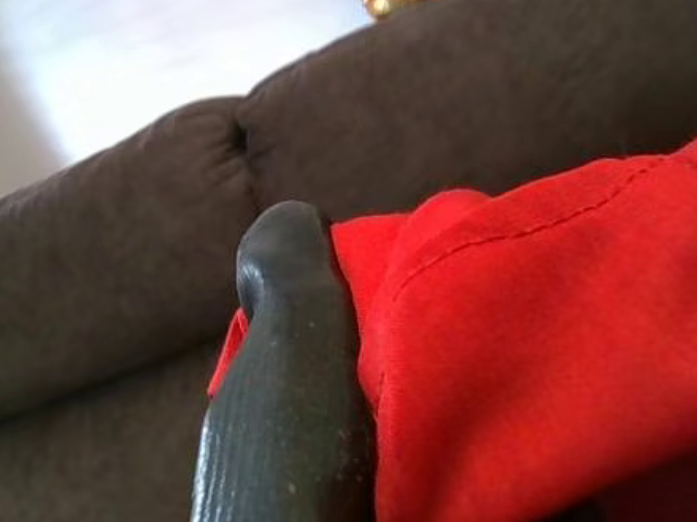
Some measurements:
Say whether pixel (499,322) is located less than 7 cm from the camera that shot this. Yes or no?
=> yes
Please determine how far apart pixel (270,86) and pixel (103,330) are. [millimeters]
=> about 277 mm
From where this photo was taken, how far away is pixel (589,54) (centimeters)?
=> about 46.7 cm
